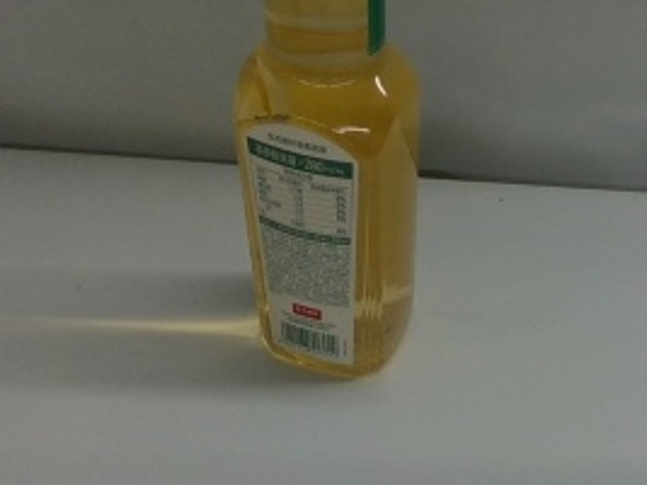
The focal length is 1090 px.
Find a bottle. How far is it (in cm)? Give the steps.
Position in the image: (330, 83)
Opposite edges: (241, 163), (418, 163)
Size in the image = 418 - 241 = 177 px
Actual size ~ 6.6 cm
Depth = focal length * actual size / size in the image = 1090 * 6.6 / 177 = 40.6 cm
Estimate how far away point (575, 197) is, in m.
0.566
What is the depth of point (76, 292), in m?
0.497
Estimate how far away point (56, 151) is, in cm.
56.4
